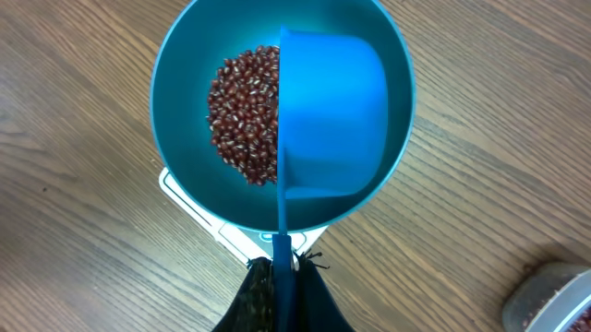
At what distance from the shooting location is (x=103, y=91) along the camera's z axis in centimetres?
31.4

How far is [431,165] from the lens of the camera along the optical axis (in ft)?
0.89

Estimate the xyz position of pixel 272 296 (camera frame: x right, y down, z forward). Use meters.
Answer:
(-0.005, 0.030, 0.068)

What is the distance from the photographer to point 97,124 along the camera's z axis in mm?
316

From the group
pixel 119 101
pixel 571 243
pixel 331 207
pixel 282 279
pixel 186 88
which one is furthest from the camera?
pixel 119 101

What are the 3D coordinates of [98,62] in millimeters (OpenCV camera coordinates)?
(-206, -109, 314)

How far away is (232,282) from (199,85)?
194 millimetres

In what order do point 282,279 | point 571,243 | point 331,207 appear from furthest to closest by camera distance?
1. point 571,243
2. point 331,207
3. point 282,279

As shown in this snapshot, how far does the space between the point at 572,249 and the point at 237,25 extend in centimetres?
33.8

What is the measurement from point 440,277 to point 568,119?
0.579 feet

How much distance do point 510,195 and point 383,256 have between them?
12.4cm

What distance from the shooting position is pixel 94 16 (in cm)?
31.3

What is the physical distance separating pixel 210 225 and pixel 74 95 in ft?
0.68

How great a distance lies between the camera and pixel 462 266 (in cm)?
27.1

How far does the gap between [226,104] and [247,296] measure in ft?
0.64

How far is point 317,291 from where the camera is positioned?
0.07m

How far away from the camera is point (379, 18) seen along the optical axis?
17.7 cm

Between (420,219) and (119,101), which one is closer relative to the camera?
(420,219)

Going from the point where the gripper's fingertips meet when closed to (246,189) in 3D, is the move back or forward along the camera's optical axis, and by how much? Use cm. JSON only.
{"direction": "forward", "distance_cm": 14.3}

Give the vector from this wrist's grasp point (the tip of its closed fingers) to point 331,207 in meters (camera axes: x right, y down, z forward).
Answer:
(0.025, -0.007, 0.102)

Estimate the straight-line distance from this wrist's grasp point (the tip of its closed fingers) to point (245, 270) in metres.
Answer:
0.22

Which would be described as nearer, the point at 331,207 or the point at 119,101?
the point at 331,207

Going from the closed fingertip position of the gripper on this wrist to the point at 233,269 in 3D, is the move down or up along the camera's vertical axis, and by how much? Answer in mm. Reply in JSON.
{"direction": "down", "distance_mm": 71}

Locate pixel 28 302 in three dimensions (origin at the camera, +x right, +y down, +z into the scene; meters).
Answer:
(-0.298, 0.155, 0.334)

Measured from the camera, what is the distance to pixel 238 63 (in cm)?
24.1

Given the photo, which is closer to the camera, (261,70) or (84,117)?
(261,70)

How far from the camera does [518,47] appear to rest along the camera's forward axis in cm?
25.9
